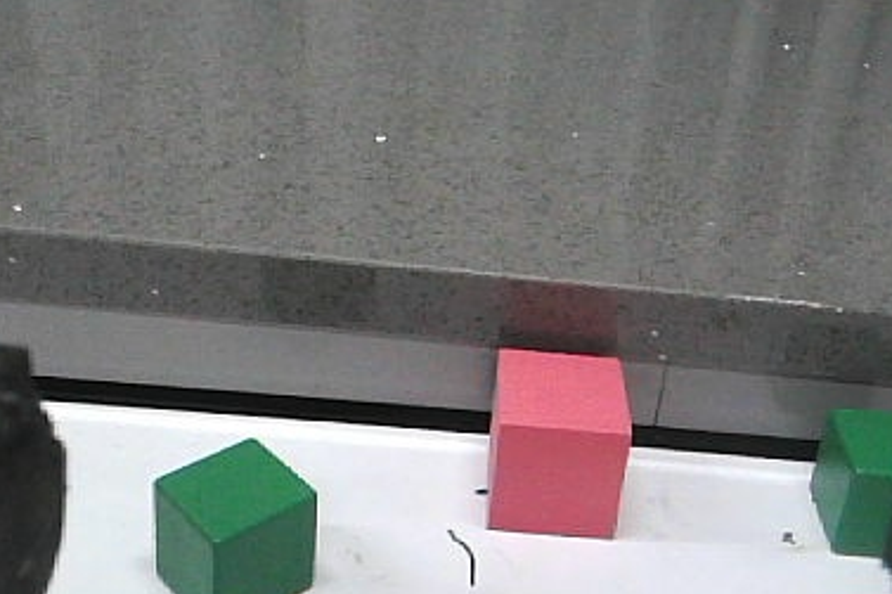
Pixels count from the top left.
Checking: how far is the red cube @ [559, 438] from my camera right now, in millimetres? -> 509
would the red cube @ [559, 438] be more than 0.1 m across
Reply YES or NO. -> NO
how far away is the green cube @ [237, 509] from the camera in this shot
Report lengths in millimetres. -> 460
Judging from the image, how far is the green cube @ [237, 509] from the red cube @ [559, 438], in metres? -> 0.139
